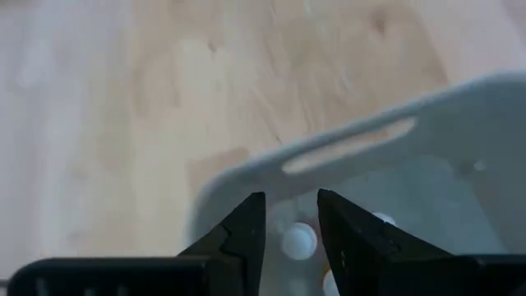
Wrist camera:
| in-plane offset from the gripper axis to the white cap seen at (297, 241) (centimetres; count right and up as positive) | [0.9, -5.0] |
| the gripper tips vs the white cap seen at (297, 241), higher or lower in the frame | higher |
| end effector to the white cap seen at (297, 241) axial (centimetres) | 3.5 |
